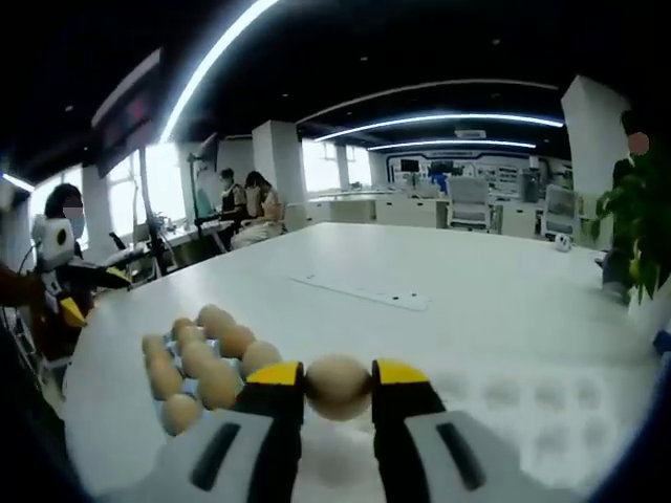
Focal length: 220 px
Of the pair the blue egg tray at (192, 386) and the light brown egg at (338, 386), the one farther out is the blue egg tray.
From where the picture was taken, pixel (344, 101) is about 334.1 centimetres away.
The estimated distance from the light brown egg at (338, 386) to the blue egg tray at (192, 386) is 15.3 centimetres.
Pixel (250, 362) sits 17.3 centimetres from the camera.
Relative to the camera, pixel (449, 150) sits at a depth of 565.2 centimetres.
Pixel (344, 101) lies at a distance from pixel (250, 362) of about 440.0 centimetres.
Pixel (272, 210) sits 215.1 centimetres from the camera.
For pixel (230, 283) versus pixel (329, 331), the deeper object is pixel (230, 283).
